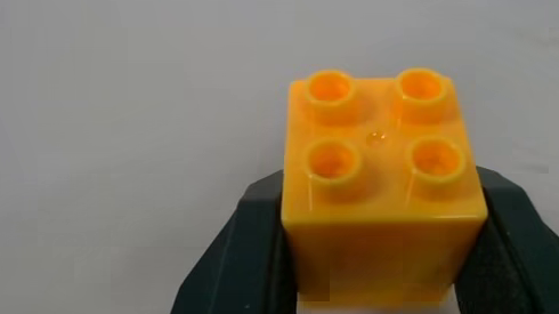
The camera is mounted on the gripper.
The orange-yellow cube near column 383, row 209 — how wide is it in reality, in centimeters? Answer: 3.2 cm
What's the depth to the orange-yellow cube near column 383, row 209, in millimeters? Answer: 70 mm
